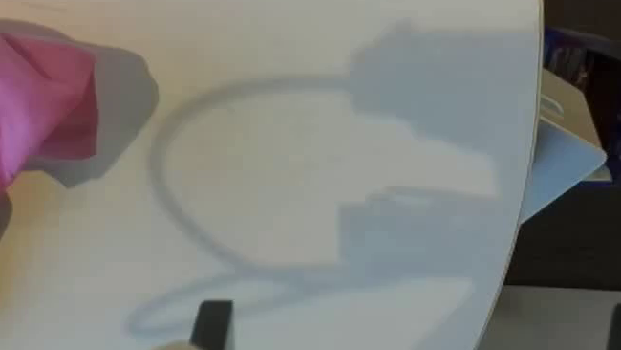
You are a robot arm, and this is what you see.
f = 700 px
Question: The spot at pixel (353, 194) is how far from the camera? In centimetres, please. Leave out the unit.
Answer: 37.9

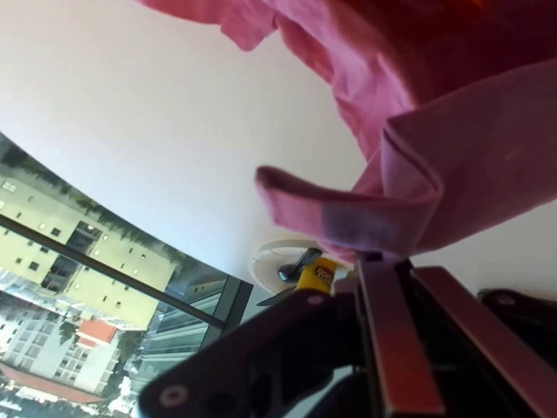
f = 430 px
Question: The spot at pixel (65, 19) is how far from the camera? In centimetres, please. Leave out the unit.
Answer: 31.1

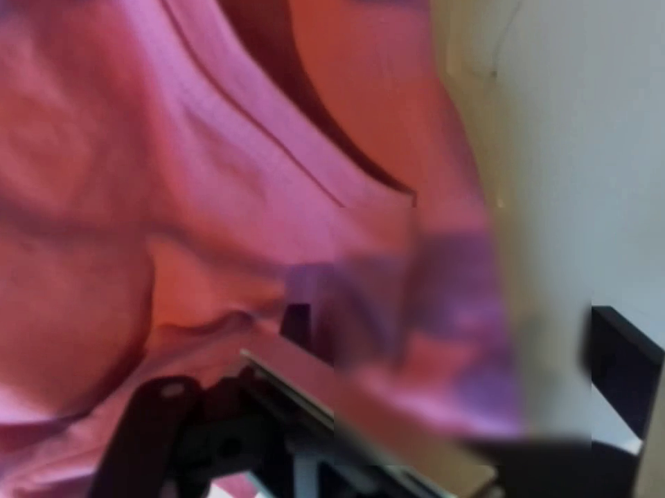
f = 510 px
Question: The cloth seen at (219, 173) is how far from the camera? In centimetres, please. Leave out the unit.
Answer: 15.9

